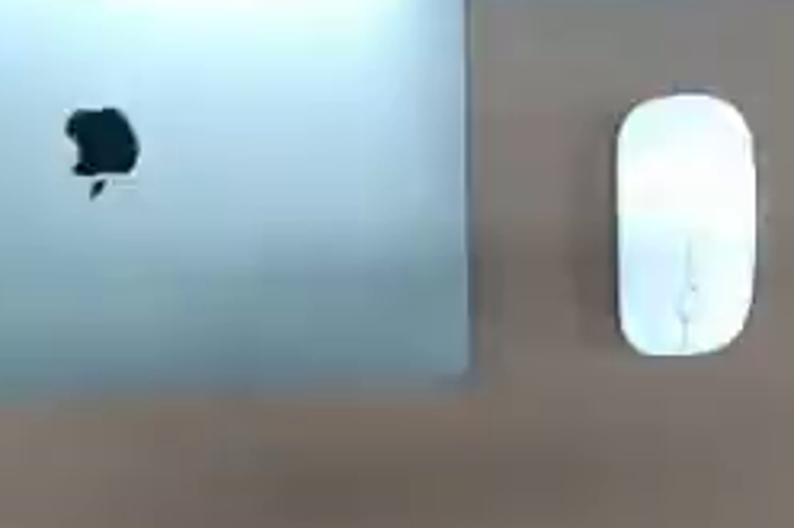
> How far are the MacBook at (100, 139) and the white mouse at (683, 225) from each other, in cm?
24.9 centimeters
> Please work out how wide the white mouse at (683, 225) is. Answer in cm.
6.1 centimeters
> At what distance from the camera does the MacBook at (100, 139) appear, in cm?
52.0 centimeters
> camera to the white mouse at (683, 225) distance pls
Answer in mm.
526 millimeters
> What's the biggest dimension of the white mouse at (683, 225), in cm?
11.2 centimeters
